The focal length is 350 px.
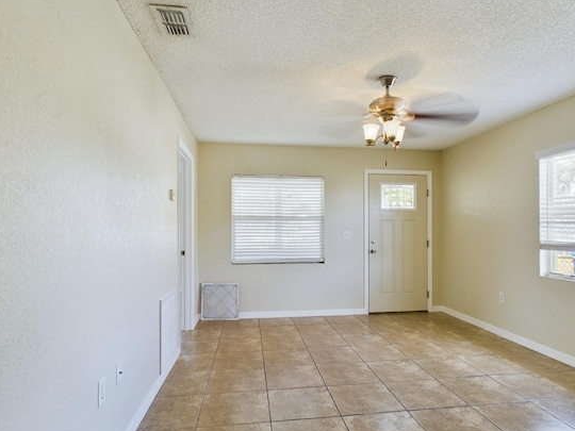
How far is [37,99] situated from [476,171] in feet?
15.0

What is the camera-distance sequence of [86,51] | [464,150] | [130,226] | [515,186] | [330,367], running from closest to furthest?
[86,51]
[130,226]
[330,367]
[515,186]
[464,150]

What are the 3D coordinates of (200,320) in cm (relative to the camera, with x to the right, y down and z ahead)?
(-115, 141, 471)

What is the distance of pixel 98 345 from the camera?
1670 millimetres

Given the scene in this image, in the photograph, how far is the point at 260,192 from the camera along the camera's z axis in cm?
491

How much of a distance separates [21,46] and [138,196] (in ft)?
3.89

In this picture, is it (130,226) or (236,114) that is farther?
(236,114)

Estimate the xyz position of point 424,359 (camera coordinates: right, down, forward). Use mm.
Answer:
(1312, 1375, 3277)

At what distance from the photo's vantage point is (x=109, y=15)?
5.81 feet

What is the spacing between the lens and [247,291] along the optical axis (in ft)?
16.0

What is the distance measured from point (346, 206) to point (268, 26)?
3.32 m

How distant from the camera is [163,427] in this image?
222cm

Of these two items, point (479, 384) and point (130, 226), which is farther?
point (479, 384)

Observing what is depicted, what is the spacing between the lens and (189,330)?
4.27 m

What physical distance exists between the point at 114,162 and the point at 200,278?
3.18 meters

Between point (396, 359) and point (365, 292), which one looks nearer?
point (396, 359)

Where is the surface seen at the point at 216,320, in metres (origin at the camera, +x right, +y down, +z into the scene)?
(-0.94, 1.42, 4.72)

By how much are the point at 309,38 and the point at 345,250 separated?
11.1ft

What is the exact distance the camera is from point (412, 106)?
3235mm

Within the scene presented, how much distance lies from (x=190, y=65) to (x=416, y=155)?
376 cm

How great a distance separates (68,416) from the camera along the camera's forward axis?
4.61 ft

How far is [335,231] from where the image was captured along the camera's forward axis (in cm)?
503

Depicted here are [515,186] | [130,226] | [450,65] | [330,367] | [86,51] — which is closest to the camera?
[86,51]
